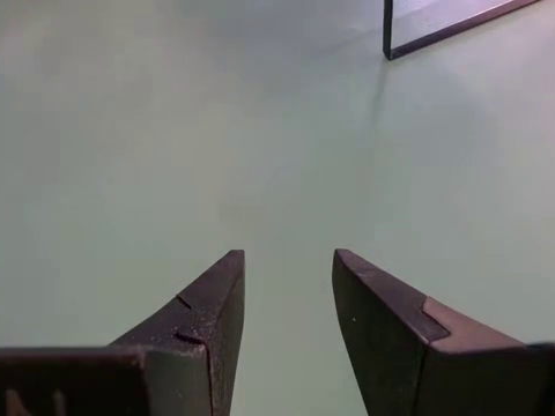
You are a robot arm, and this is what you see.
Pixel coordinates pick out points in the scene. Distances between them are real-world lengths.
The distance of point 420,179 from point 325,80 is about 120mm.
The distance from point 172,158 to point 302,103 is 116mm.
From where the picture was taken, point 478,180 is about 246mm away.
